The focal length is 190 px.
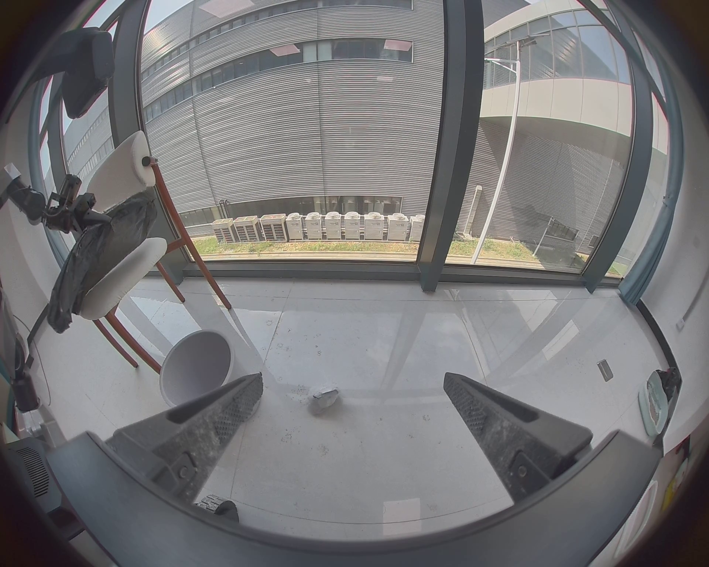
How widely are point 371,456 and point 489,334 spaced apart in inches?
25.85

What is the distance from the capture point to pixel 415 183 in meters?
0.733

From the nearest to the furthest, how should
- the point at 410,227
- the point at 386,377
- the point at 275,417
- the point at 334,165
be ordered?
the point at 275,417 < the point at 386,377 < the point at 334,165 < the point at 410,227

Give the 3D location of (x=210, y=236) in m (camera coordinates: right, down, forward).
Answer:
(-0.815, -0.276, 0.925)

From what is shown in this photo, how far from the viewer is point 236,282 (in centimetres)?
95.6

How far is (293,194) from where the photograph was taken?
2.592 ft

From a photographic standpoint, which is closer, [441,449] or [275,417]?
[441,449]

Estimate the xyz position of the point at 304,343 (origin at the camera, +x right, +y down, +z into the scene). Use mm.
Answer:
(-186, 220, 698)

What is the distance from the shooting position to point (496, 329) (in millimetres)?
725

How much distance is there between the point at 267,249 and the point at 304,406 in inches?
31.04

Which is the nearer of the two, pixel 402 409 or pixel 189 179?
pixel 402 409

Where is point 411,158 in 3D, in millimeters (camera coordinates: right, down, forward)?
(236, -508, 669)

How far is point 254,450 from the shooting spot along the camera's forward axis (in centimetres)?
40.9

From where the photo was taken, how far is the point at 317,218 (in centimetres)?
86.1

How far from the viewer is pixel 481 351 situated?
64.8cm

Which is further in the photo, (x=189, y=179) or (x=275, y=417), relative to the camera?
(x=189, y=179)

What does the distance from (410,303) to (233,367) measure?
723 millimetres

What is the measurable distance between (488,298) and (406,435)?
77.2cm

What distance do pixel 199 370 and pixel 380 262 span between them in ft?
2.906

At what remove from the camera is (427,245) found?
33.03 inches

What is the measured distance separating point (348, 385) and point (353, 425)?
128 millimetres

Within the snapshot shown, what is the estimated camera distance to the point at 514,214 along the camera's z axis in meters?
0.768

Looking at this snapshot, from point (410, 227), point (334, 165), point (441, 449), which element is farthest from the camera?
point (410, 227)
